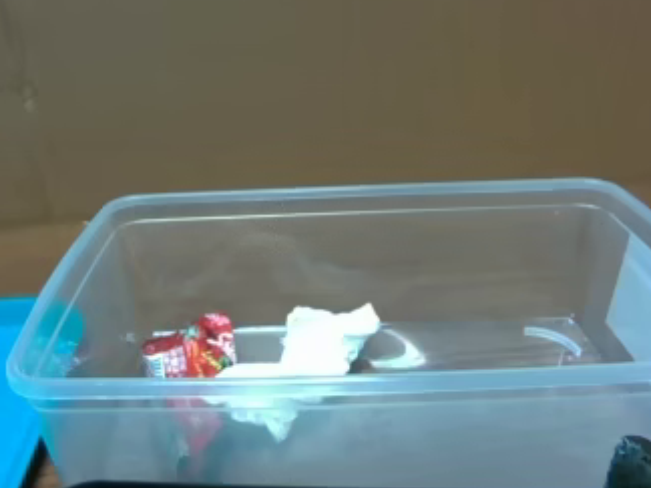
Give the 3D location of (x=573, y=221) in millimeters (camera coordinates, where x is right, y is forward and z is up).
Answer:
(151, 407, 14)

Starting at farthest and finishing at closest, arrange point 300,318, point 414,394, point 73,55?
point 73,55
point 300,318
point 414,394

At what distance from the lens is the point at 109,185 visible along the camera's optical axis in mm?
587

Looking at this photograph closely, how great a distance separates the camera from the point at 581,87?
592 millimetres

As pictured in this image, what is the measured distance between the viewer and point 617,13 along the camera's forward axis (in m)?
0.566

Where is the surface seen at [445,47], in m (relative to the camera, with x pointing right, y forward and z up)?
(0.102, 0.563, 0.170)

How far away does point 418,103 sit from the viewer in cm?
58.3

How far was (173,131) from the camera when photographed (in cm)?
57.0

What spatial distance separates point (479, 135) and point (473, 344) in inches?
10.11

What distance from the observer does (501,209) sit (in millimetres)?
406

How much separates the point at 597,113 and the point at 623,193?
254mm

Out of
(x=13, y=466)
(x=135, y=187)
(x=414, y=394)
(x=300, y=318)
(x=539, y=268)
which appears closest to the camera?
(x=414, y=394)

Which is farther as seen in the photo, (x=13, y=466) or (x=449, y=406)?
(x=13, y=466)

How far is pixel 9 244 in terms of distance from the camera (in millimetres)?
558

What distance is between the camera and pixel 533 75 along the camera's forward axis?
58.3 centimetres

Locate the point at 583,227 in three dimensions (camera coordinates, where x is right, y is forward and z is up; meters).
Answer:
(0.157, 0.406, 0.010)

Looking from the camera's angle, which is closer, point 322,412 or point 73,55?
point 322,412

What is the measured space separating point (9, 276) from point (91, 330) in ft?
0.721

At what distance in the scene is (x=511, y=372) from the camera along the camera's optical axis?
0.243 meters

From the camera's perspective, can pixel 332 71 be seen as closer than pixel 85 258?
No

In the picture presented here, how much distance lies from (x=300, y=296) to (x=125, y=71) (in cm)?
26.3

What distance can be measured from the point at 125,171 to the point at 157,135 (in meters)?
0.046

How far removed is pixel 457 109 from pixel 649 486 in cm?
53.1
